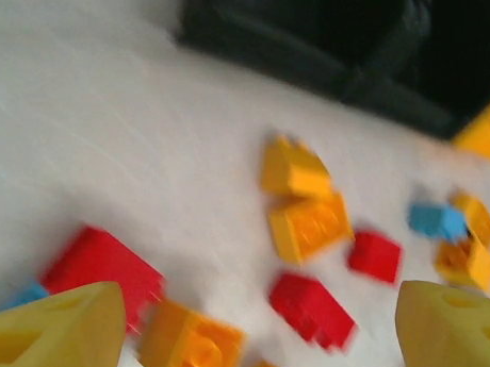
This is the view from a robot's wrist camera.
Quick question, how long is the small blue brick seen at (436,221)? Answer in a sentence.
The estimated length of the small blue brick seen at (436,221) is 4.4 cm.
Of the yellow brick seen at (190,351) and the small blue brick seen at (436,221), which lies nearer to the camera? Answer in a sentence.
Out of the yellow brick seen at (190,351) and the small blue brick seen at (436,221), closest to the camera is the yellow brick.
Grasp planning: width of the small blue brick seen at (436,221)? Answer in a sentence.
Width-wise, the small blue brick seen at (436,221) comes in at 2.7 cm.
